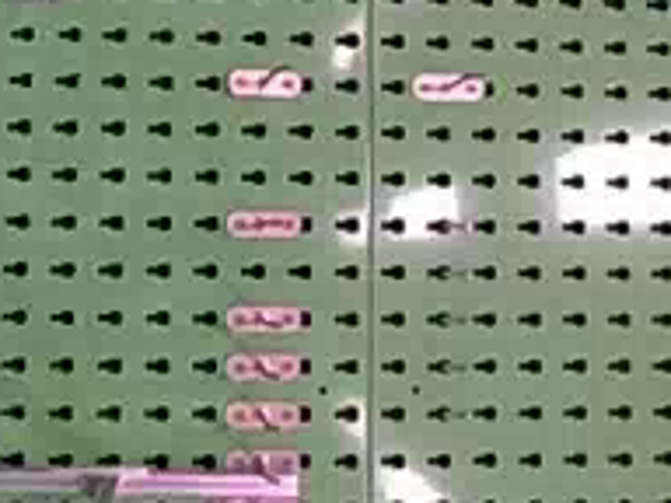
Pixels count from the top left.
- Where along the depth axis is pixel column 141, row 490, counting from the camera?
A: 287.0 cm
B: 146.6 cm
C: 74.9 cm
D: 562.0 cm
- C
- depth of pixel column 8, row 392
A: 74.2 cm
B: 37.2 cm
C: 147.7 cm
- A
- I want to know how far pixel column 546, row 298 is from the camera.
A: 48.8 cm
B: 151.5 cm
C: 86.0 cm
- C
